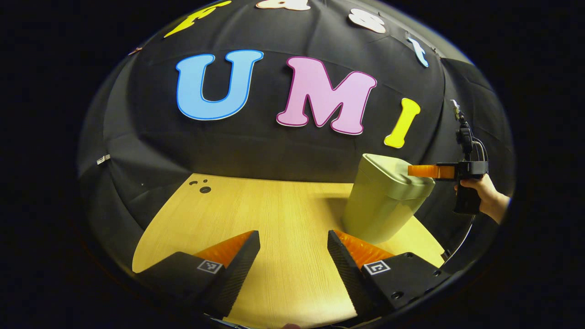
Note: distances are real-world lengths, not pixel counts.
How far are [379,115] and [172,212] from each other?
3.061ft

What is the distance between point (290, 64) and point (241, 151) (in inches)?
16.51

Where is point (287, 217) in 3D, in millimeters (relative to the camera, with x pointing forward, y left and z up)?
(498, 22, -198)

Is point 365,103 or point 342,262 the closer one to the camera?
point 342,262

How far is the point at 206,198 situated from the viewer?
1.678ft

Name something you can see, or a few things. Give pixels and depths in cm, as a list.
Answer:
- tabletop [273, 214]: 50.1 cm
- pale green garbage bin [382, 208]: 29.8 cm

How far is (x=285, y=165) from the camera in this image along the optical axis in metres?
0.628

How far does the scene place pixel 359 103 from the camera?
0.475 meters

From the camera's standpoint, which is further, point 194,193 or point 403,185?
point 194,193

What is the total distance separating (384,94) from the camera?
1.466 feet

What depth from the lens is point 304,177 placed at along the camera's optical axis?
2.229 feet

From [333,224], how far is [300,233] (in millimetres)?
134

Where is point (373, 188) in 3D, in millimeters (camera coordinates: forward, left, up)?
(333, -206, -57)

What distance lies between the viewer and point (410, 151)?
2.102 feet

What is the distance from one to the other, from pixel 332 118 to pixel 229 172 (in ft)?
1.699

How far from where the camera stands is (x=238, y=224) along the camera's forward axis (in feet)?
1.409

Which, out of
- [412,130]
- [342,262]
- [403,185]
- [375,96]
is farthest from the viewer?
[412,130]

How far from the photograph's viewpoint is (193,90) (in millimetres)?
353
